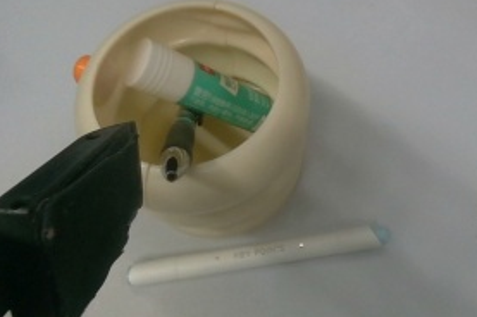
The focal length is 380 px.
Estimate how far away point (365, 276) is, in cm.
21.1
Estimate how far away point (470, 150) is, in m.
0.242
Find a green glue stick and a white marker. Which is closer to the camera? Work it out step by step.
Green glue stick: at (167, 74), depth ≈ 18.0 cm
White marker: at (179, 267), depth ≈ 20.6 cm
Comparison: 18.0 < 20.6
Closer: green glue stick
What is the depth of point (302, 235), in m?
0.222
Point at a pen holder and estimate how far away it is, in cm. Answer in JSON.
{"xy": [231, 192], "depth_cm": 14.4}
